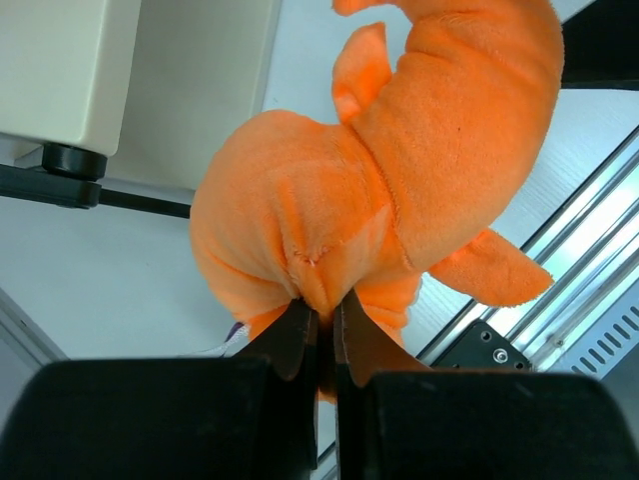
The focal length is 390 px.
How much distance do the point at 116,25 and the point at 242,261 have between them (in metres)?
0.121

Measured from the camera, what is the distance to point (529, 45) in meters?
0.121

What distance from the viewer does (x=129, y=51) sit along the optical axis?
17.5 centimetres

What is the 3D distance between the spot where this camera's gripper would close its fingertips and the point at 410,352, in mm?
260

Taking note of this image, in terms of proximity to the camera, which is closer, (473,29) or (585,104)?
(473,29)

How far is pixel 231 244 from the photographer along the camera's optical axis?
14.0 centimetres

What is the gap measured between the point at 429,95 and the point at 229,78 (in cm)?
29.7

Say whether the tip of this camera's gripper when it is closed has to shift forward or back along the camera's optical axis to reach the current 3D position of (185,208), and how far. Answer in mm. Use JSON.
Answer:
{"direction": "forward", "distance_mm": 201}

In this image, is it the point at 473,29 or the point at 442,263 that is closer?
the point at 473,29

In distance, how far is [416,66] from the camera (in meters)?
0.130

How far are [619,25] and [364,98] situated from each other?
107mm

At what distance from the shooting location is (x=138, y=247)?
1.330ft

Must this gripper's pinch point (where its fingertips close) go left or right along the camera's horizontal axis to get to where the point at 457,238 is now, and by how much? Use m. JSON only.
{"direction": "right", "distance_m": 0.044}

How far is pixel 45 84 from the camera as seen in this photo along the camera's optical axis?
0.545ft

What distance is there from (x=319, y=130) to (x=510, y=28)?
0.068m

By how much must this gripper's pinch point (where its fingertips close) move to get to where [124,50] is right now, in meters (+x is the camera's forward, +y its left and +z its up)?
(0.023, 0.091, 0.104)

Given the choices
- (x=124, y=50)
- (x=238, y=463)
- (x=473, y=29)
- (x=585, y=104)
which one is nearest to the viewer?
(x=238, y=463)

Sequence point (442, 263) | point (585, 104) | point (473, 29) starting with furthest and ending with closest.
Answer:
point (585, 104) → point (442, 263) → point (473, 29)

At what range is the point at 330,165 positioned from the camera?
0.404 feet

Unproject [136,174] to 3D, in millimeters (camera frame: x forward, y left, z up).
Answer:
(378, 184, 64)

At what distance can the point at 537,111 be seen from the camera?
12.3 centimetres

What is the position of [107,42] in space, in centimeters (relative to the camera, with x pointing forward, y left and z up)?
(16.5, 9.3, 8.5)

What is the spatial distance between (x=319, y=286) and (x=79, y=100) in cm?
13.6

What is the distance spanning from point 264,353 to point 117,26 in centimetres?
16.4

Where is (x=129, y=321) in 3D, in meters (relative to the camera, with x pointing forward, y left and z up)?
(0.407, 0.205, -0.085)

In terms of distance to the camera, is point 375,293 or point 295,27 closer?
point 375,293

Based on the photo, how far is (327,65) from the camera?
385 millimetres
